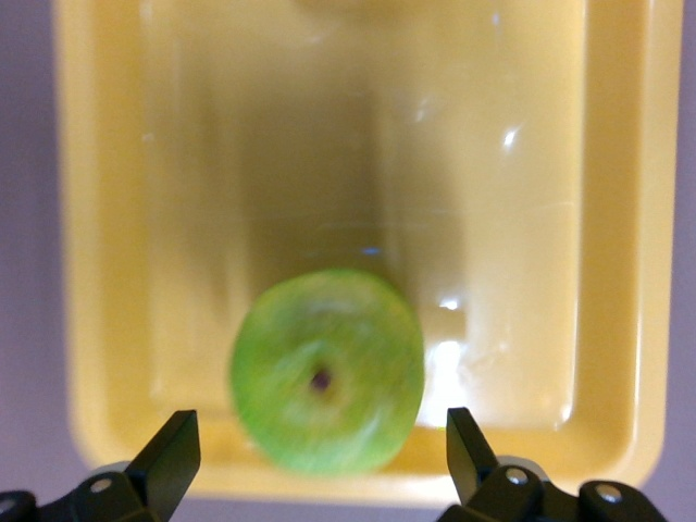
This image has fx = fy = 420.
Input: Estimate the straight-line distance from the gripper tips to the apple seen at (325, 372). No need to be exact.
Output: 0.03 metres
